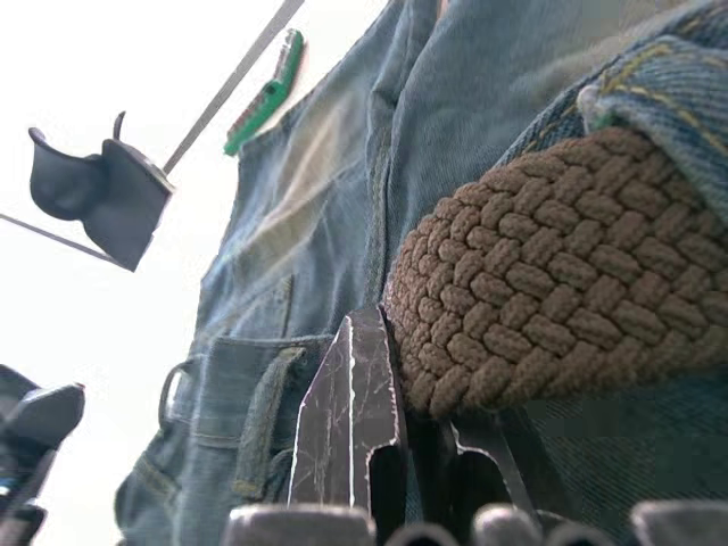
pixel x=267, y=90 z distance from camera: 507 mm
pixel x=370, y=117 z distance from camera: 254 mm
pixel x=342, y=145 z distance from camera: 298 mm
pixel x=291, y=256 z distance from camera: 283 mm
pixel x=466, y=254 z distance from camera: 66 mm
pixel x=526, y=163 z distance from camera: 66 mm
